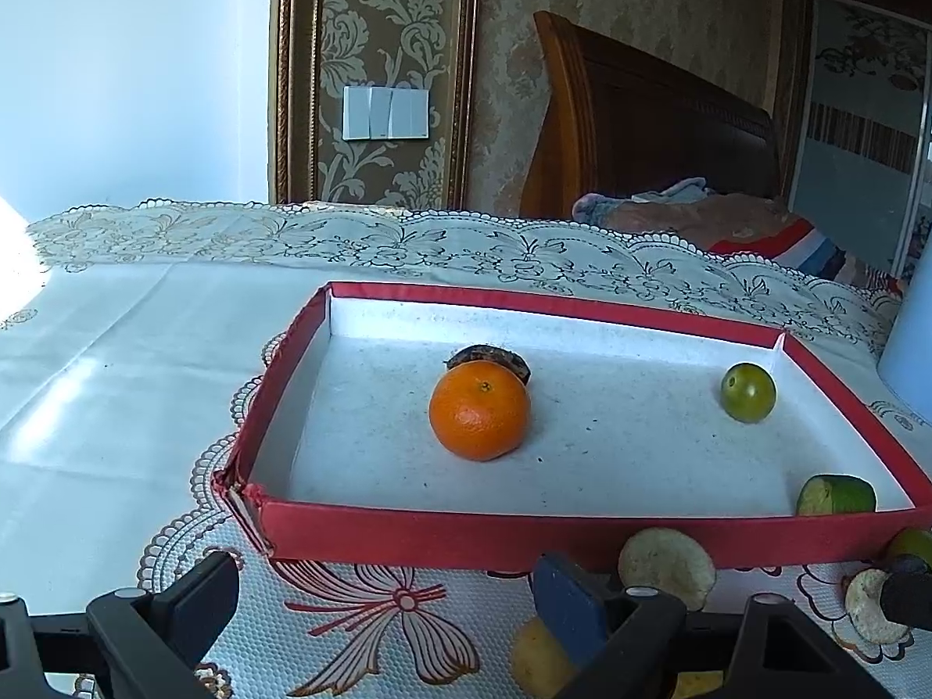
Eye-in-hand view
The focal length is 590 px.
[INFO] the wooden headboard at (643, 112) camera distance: 121.8 cm
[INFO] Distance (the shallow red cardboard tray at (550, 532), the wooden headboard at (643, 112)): 144.6 cm
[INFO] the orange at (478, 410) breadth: 4.3 cm
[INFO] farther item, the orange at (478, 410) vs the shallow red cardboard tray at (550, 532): the orange
